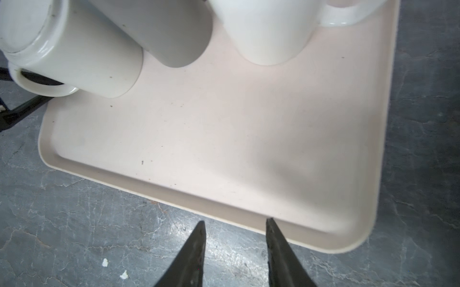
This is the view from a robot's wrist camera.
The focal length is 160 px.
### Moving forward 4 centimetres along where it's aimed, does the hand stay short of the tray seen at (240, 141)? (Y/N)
Y.

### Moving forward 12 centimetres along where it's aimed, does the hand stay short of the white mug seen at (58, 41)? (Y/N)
N.

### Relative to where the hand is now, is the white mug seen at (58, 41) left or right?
Left.

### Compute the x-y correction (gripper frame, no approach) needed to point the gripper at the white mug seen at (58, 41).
Left by 14.0 centimetres / up by 9.4 centimetres.

